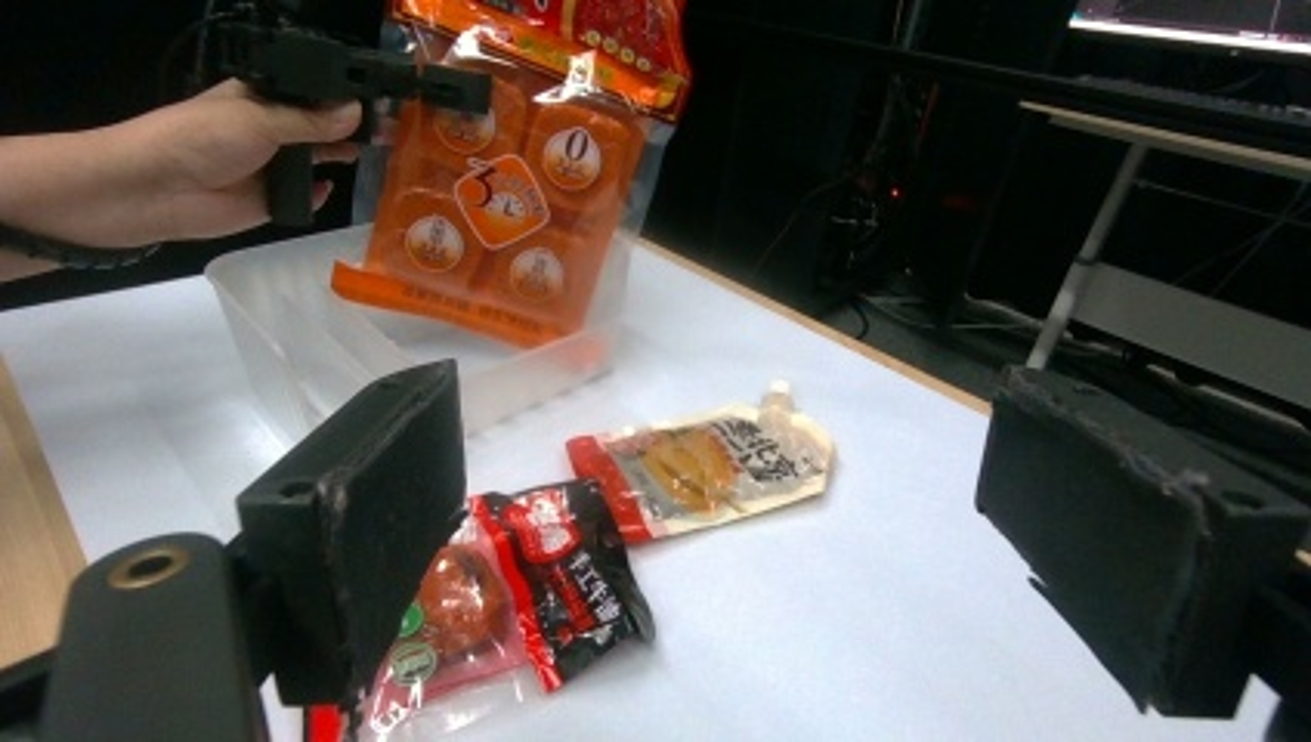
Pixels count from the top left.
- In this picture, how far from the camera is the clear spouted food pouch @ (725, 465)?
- 39.6 centimeters
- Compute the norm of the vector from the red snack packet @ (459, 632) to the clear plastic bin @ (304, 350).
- 25.3 centimeters
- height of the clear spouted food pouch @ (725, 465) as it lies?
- 2.0 centimeters
